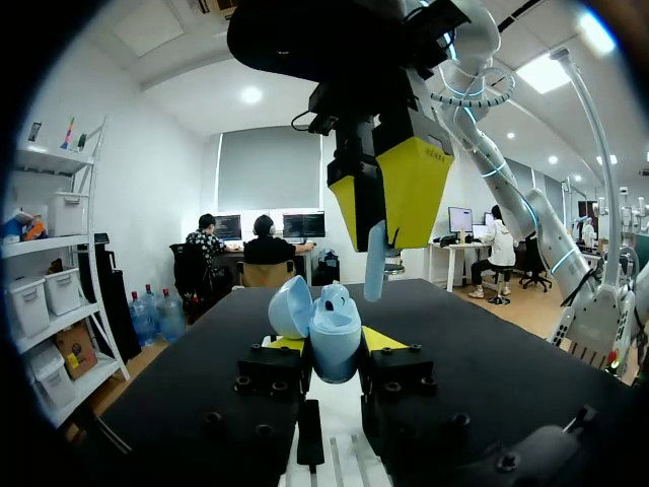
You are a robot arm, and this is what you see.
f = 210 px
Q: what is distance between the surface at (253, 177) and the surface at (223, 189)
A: 0.48 metres
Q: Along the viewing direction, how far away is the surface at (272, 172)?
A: 2.78 metres
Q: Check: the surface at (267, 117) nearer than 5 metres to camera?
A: yes
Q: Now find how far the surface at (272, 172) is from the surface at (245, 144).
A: 0.66 metres
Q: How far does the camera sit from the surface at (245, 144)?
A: 2.71 metres
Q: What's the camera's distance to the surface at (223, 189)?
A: 2.72 metres
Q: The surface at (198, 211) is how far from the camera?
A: 2.64 metres
